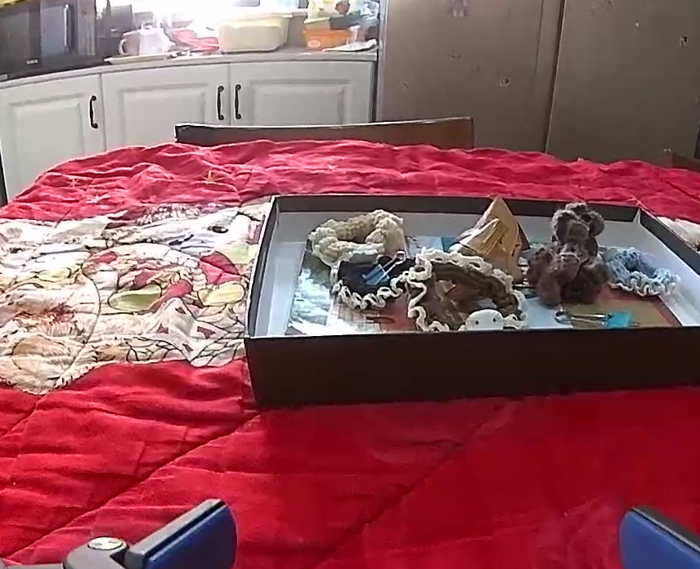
### Between the pale blue scrunchie near (639, 268) and the fuzzy brown scrunchie near (568, 259), what's the distance?
About 0.105 meters.

### I'm checking: the cream scrunchie near (354, 235) further than 0.2 meters from the camera?
Yep.

### What's the distance to the shallow black box near (505, 365) from the camera position?
About 0.303 meters.

### What's the depth to the fuzzy brown scrunchie near (568, 259)?
About 0.383 meters.

### How far is the surface at (688, 63) from where the picture was taken?
About 1.430 meters.

